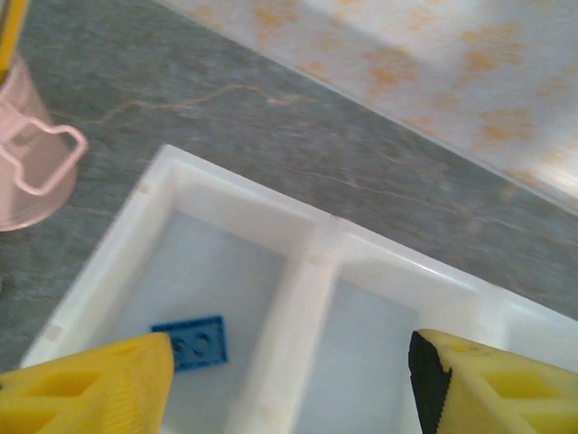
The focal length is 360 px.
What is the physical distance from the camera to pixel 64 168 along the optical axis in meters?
0.207

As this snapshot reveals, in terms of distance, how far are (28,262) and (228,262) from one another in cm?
14.1

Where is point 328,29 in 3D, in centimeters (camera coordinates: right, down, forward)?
(4.6, -19.6, 36.7)

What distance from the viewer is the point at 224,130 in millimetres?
337

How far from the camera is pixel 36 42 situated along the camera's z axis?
32.5 cm

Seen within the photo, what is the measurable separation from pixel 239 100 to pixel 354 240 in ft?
0.663

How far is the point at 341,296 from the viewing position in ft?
0.962

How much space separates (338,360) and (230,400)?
0.281 ft

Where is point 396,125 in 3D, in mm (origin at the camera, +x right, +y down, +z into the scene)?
(126, -104, 398)

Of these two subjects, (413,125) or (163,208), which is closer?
(163,208)

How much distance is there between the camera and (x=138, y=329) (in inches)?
9.78

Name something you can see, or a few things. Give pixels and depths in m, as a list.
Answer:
- containers (306, 262): 0.218 m

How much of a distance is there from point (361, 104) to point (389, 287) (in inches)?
8.56

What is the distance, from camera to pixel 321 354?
0.893 ft

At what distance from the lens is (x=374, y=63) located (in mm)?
381

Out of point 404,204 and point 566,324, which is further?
point 404,204

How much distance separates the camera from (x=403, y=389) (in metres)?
0.275

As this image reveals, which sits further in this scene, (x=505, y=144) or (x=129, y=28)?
(x=505, y=144)
